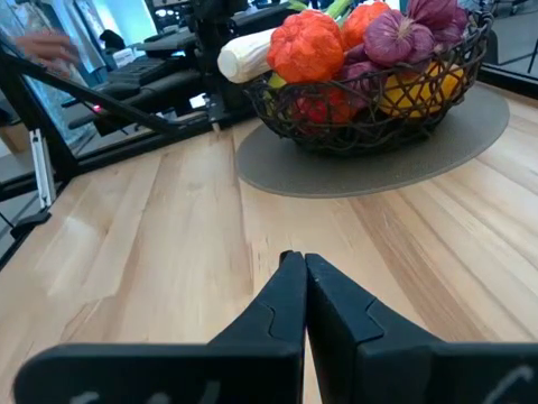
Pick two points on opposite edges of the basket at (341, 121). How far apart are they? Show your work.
Real span ≈ 24.2 cm
Edge pixels: (272, 128), (478, 68)
Span in pixels = √((478 - 272)² + (128 - 68)²) = 215 px
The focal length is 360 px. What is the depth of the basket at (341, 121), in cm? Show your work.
Distance from the camera = focal length × real span / span in pixels = 360 × 24.2 / 215 = 40.5 cm
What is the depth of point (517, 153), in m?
0.370
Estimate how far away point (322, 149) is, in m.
0.467
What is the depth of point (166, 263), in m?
0.385
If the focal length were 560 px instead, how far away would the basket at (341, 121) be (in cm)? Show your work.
Distance from the camera = focal length × real span / span in pixels = 560 × 24.2 / 215 = 63.0 cm
